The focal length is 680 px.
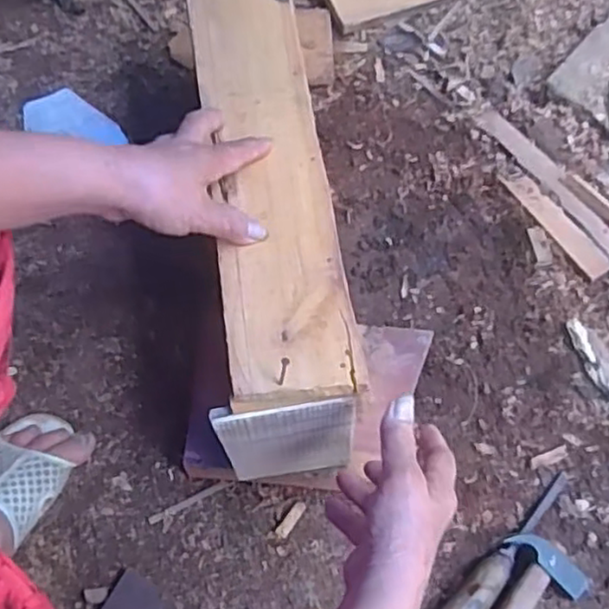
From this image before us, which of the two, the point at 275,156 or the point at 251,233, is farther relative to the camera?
the point at 275,156

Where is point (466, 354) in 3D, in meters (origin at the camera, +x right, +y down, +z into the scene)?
(0.164, 0.053, 0.697)

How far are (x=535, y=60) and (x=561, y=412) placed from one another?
462mm

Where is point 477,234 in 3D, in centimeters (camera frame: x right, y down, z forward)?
(18.9, -7.2, 77.7)

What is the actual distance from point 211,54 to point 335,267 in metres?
0.243

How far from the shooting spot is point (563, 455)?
650mm

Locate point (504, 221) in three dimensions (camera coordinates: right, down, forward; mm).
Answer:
(220, -86, 780)

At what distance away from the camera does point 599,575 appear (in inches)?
23.58

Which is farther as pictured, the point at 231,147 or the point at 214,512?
the point at 214,512

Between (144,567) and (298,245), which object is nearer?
(298,245)

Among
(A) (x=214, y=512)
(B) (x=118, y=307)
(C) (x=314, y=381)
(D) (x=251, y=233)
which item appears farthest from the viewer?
(B) (x=118, y=307)

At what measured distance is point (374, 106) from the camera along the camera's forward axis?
861 millimetres

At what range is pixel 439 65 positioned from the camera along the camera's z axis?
903mm

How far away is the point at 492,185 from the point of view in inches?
31.65

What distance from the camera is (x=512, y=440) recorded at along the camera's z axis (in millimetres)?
659

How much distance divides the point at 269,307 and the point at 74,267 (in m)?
0.353

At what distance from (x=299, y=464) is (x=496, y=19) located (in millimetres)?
672

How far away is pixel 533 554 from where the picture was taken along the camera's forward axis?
576mm

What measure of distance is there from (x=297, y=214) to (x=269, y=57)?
0.165 metres

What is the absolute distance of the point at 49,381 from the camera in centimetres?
67.8

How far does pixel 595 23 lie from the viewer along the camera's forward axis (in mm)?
903

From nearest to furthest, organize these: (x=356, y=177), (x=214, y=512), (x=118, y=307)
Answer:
(x=214, y=512) < (x=118, y=307) < (x=356, y=177)

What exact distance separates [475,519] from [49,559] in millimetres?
398
